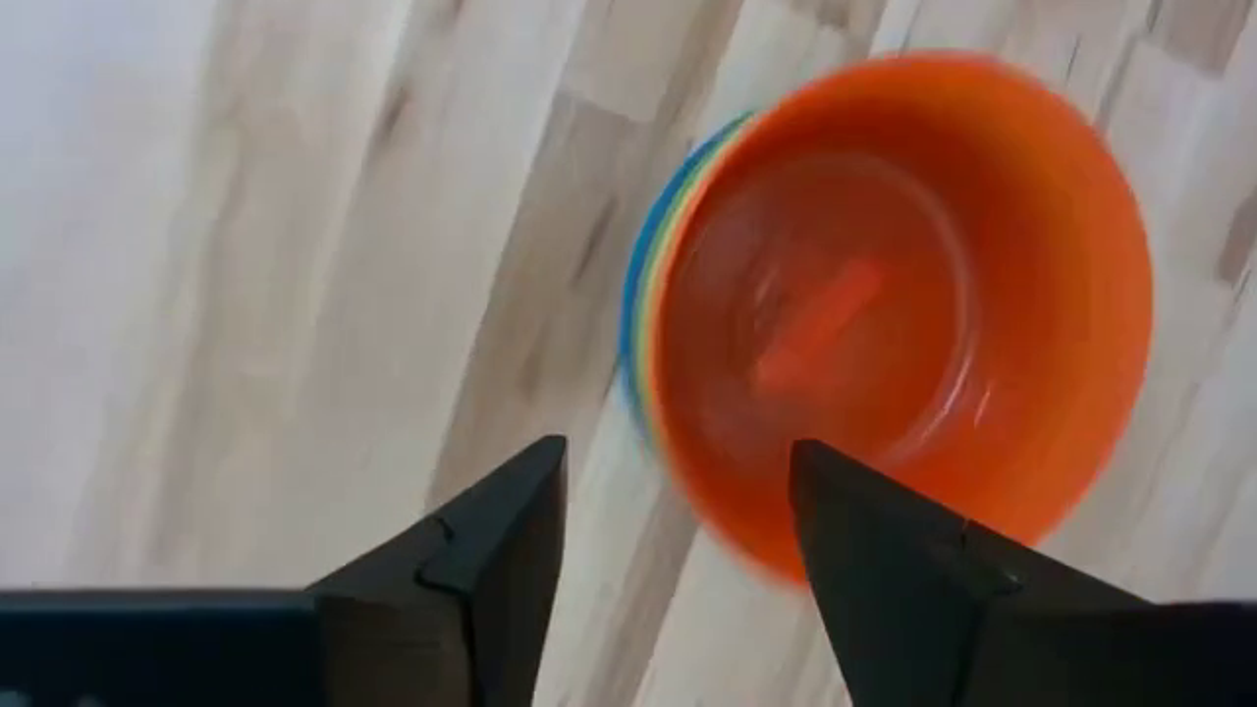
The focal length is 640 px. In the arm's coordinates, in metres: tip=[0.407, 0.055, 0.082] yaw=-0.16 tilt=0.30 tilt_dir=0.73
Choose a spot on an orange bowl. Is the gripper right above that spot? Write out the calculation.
Orange bowl: at (904, 295)
Spot straight below the gripper: (610, 385)
Error right in the image ≈ 0.080 m
Error up in the image ≈ 0.028 m
Image right, in the arm's axes = (cos(yaw), sin(yaw)) = (cos(-0.16), sin(-0.16)) = (0.987, -0.159)
Image up, in the arm's axes = (-sin(yaw), cos(yaw)) = (0.159, 0.987)
Move = error right × image right + error up × image up = 0.080 × (0.987, -0.159) + 0.028 × (0.159, 0.987) = (0.083, 0.015) m
New position = tip + move = (0.407, 0.055) + (0.083, 0.015) = (0.490, 0.070) m
Distance to move = √(0.083² + 0.015²) = 0.084 m
Lined up (within 0.02 m)? 0.084 ≥ 0.02, so no
